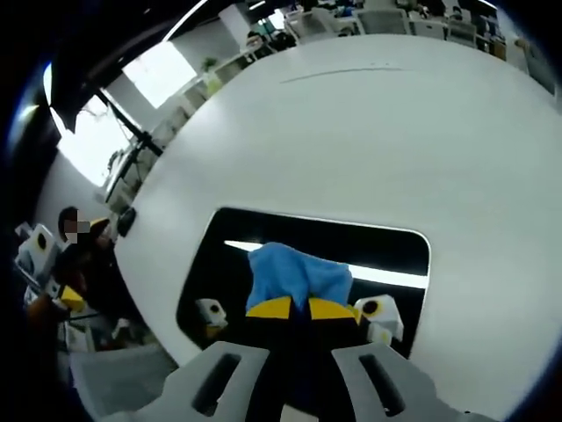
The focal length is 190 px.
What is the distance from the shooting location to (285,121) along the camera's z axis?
0.896ft

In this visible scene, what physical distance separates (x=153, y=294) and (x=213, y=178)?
216 mm

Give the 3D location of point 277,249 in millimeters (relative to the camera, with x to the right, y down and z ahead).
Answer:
(-10, 25, 135)

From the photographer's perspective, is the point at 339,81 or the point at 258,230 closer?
the point at 258,230

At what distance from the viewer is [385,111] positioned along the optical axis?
0.664 ft

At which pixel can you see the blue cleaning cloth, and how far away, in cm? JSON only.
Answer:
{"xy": [295, 277], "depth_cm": 11.6}

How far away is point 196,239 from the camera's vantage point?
0.22m

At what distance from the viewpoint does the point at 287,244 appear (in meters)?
0.16

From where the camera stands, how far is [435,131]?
156 millimetres

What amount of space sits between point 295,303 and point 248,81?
2.424ft

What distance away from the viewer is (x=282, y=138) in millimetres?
251

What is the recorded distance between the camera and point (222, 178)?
0.860 feet

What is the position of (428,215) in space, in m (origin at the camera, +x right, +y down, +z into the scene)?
(0.117, 0.001, 0.124)

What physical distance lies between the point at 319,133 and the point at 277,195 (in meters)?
0.10

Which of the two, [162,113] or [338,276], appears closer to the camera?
[338,276]

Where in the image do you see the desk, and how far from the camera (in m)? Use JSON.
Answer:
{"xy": [351, 132], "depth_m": 0.205}

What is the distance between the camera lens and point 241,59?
3213mm

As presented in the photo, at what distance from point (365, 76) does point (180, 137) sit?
606 millimetres

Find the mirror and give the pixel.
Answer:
[299,242]

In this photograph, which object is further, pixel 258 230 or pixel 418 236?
pixel 258 230
